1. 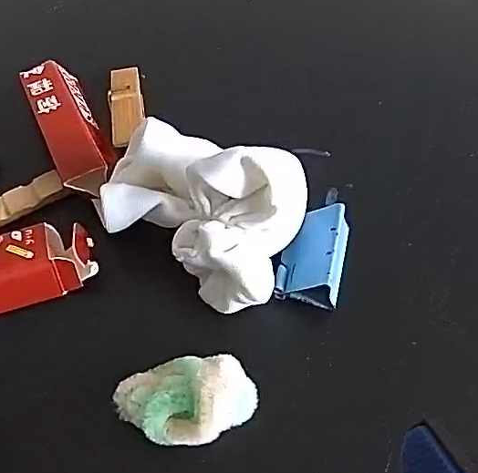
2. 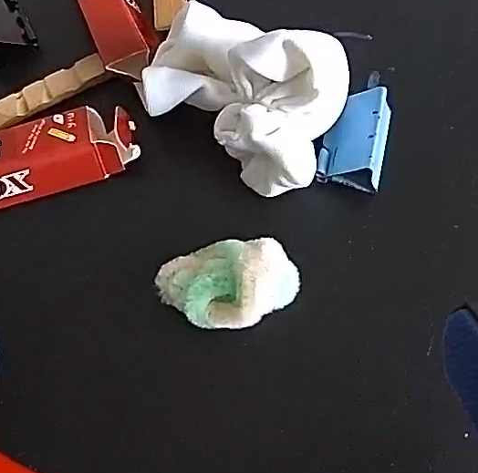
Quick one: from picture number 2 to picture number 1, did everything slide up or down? down
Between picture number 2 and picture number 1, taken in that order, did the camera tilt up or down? up
